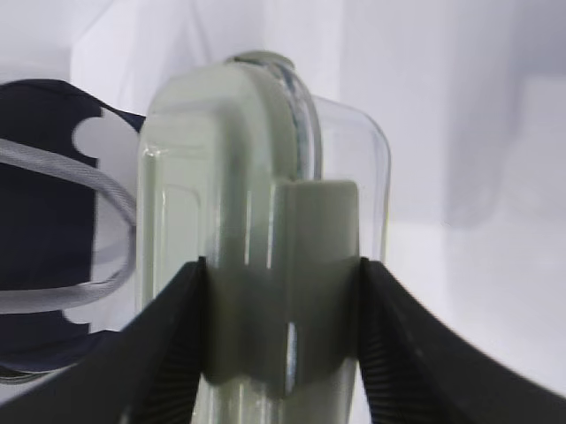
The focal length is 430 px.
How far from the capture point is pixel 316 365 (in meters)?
0.097

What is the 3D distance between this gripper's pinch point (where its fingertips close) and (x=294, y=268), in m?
0.029

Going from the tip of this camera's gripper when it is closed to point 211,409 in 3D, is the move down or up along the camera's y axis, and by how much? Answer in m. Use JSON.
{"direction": "down", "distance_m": 0.027}

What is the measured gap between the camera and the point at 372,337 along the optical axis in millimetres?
97

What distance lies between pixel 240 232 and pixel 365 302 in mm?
33

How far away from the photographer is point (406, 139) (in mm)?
267

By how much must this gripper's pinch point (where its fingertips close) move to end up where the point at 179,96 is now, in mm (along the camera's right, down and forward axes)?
(-30, -55, 9)

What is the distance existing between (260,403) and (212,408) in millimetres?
16

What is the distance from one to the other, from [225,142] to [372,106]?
0.205 m

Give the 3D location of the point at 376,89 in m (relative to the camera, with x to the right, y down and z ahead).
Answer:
(0.060, -0.070, 0.286)

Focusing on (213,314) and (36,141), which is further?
(36,141)

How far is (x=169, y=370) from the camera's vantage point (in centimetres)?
7.6

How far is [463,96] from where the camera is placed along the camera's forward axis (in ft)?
0.782

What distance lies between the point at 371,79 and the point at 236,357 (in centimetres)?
23.2

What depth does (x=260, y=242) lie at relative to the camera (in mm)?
96

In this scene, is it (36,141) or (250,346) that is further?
(36,141)

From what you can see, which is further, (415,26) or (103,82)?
(103,82)

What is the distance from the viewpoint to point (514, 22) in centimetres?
21.7

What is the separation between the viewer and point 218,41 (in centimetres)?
45.4

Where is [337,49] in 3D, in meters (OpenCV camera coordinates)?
(0.038, -0.107, 0.316)

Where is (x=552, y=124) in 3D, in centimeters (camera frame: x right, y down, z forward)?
(12.5, -3.4, 20.4)

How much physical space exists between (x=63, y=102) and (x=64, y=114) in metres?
0.012

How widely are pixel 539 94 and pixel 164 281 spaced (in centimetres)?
19.0

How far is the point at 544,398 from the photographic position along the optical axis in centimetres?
6.0

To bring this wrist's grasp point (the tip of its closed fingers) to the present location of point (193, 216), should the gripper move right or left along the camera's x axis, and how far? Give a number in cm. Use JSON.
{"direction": "left", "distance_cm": 2.4}

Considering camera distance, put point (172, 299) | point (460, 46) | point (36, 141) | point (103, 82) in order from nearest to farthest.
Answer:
point (172, 299) < point (460, 46) < point (36, 141) < point (103, 82)

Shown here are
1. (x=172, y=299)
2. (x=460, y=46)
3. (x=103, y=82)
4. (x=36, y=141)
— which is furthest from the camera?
(x=103, y=82)
